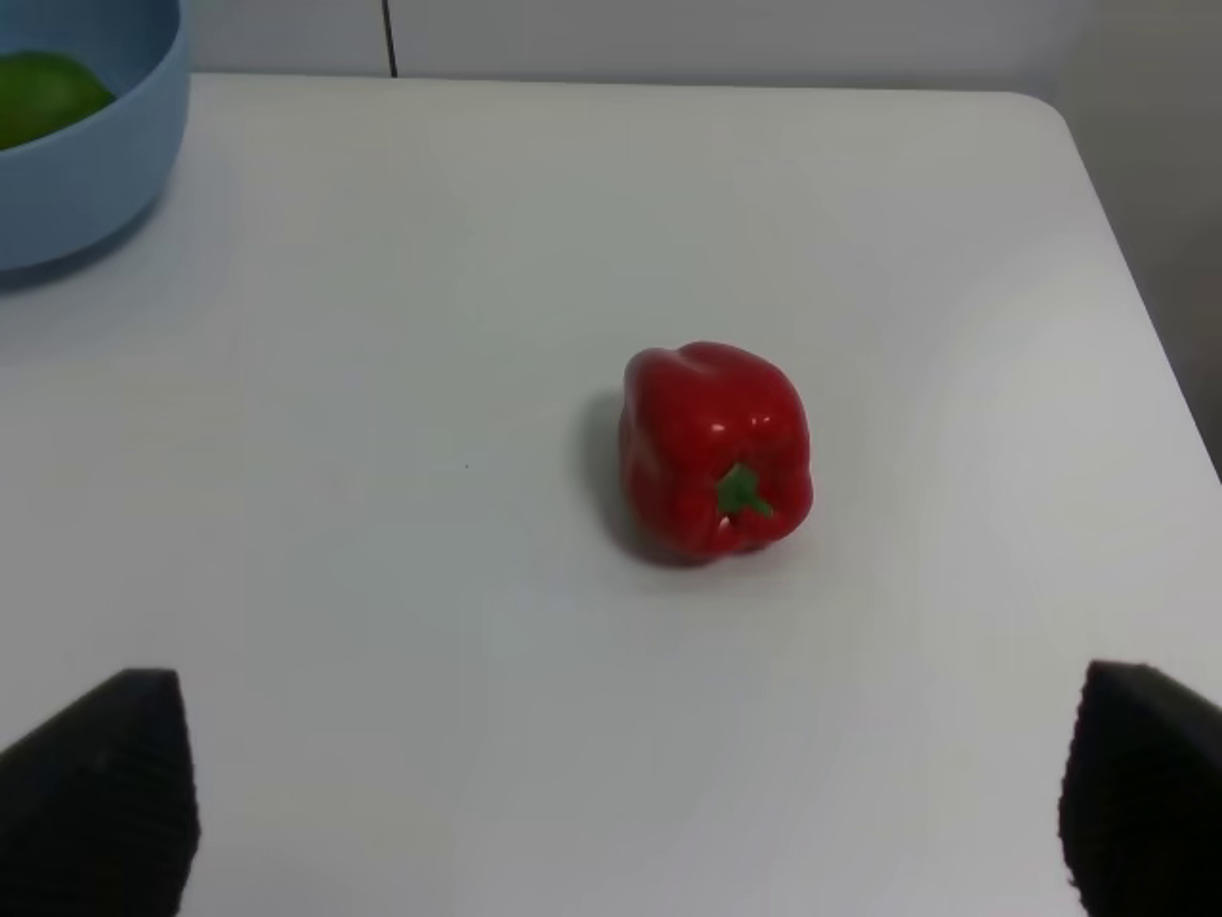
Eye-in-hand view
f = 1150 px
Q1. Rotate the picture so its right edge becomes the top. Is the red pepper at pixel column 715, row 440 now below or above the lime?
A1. above

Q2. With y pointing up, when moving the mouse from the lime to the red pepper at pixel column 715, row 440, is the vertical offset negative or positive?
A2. negative

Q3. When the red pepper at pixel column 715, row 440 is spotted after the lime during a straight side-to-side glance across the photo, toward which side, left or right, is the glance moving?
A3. right

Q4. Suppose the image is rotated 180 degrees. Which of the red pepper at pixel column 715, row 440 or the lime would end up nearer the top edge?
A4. the red pepper

